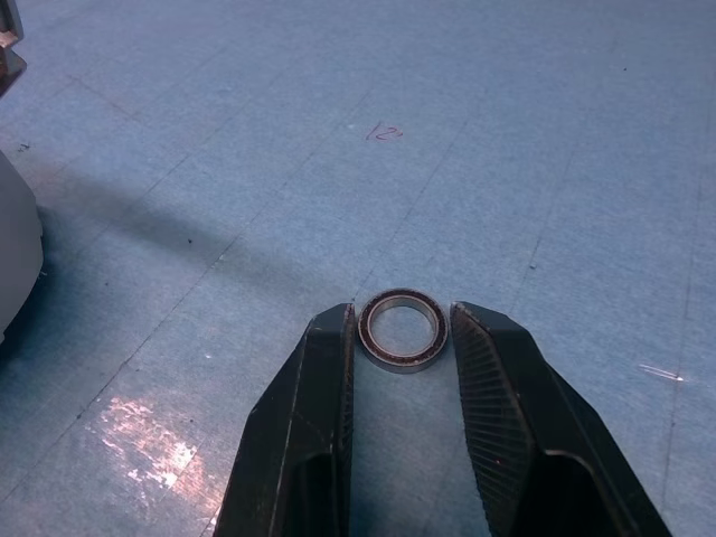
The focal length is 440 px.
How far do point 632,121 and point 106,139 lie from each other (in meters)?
0.191

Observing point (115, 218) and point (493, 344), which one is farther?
point (115, 218)

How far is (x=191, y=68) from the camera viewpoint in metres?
0.184

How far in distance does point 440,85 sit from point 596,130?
0.060 meters

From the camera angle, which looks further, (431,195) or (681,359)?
(431,195)

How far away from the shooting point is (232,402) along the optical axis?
0.321 feet

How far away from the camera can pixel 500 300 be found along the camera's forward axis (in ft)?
0.372

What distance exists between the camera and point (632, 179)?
14.1cm

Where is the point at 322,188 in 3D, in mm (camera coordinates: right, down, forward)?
(-9, -25, 139)

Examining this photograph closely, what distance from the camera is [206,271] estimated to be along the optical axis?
12.0cm

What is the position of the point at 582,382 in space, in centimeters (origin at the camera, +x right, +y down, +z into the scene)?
(5.3, 2.6, 10.1)

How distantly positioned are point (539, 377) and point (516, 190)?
0.082m

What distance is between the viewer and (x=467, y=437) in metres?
0.090

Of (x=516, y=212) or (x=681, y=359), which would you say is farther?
(x=516, y=212)

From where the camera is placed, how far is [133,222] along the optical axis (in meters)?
0.132

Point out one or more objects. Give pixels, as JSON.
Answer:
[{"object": "small metal ring", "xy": [404, 330]}]

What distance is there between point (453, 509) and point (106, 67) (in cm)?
21.0

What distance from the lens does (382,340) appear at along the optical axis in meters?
0.106
